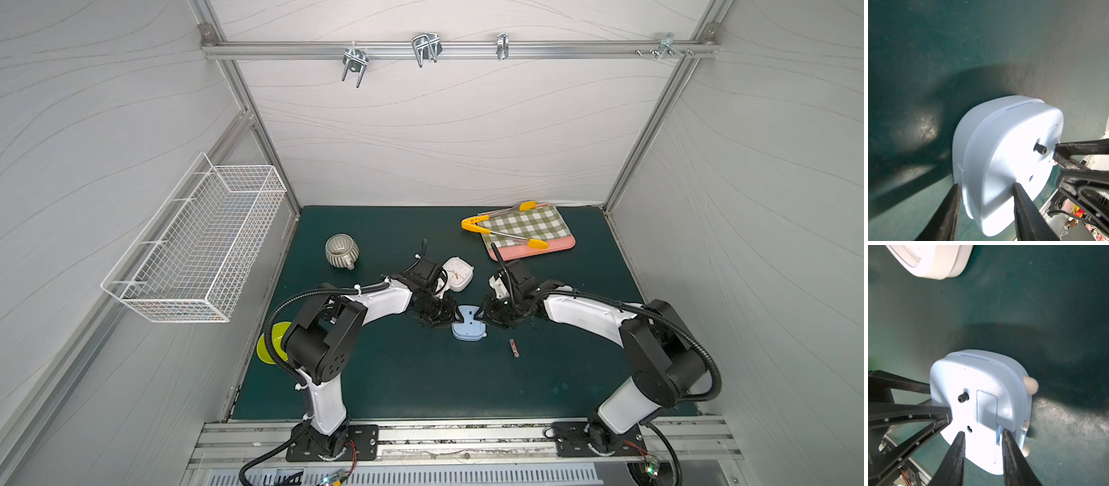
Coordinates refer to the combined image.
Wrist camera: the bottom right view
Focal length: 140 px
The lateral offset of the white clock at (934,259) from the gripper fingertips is 0.033m to the left.
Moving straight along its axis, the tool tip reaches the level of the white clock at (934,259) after 0.052m.
